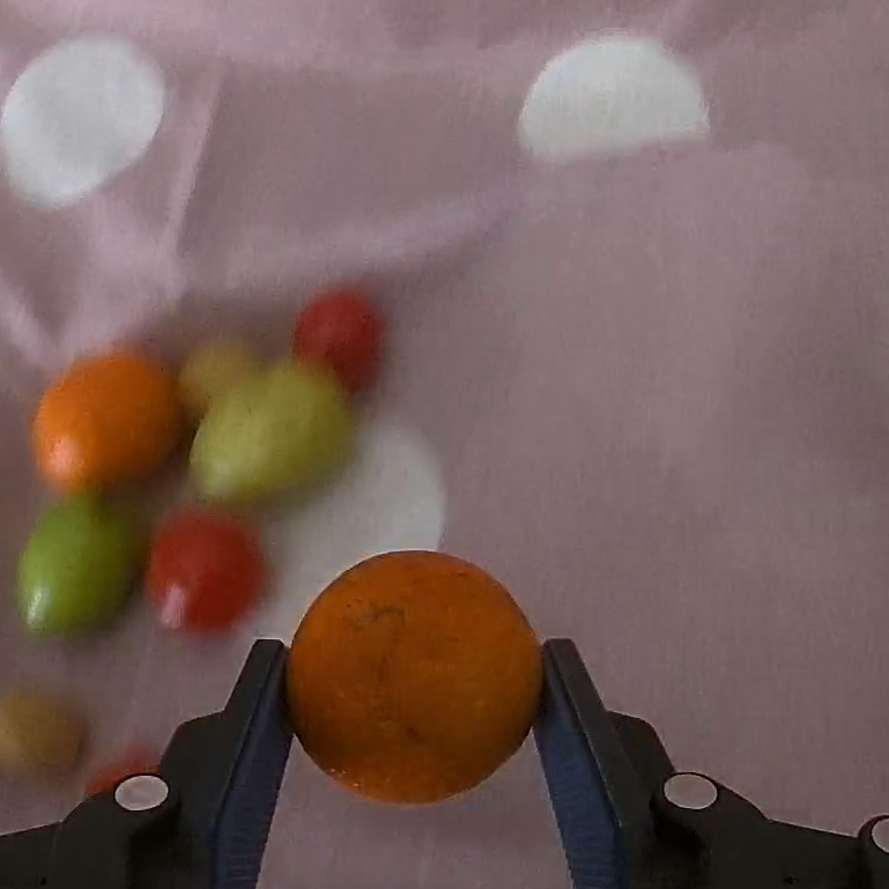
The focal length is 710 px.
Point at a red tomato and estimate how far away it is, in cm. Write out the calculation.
Location: (202, 582)
Edge pixels: (199, 630), (212, 513)
Apparent size = √((212 − 199)² + (630 − 513)²) = 118 px
Actual size ≈ 2.9 cm
Distance from the camera = focal length × actual size / apparent size = 710 × 2.9 / 118 = 17.4 cm
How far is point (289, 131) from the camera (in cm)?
22.2
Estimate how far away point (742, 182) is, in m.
0.168
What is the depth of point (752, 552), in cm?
14.8
